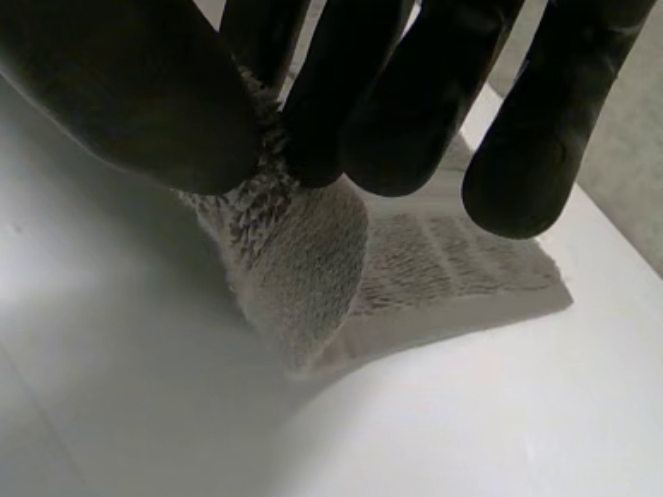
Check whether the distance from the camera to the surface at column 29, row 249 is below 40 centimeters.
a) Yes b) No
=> a
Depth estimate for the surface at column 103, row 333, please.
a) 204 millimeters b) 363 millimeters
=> a
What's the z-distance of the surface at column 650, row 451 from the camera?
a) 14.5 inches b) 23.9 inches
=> a
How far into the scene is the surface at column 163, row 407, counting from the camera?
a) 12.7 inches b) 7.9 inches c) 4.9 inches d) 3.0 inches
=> b
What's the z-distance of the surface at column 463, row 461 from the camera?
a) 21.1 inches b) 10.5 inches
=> b
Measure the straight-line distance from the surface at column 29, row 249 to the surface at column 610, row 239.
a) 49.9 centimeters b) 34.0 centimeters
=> a
